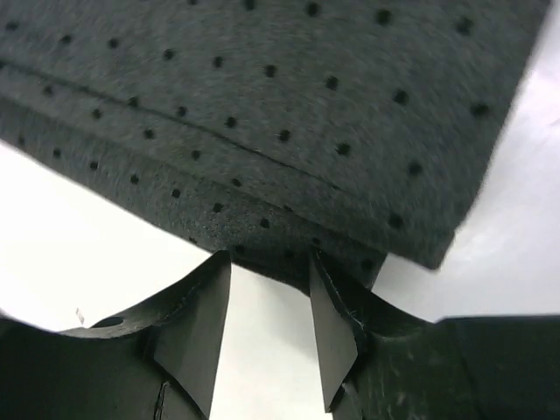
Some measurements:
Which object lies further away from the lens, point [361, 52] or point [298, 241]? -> point [298, 241]
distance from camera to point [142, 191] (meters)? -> 0.162 meters
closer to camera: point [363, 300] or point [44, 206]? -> point [363, 300]
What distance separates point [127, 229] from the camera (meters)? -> 0.181 meters
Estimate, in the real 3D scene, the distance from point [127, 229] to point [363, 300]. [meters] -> 0.138 meters
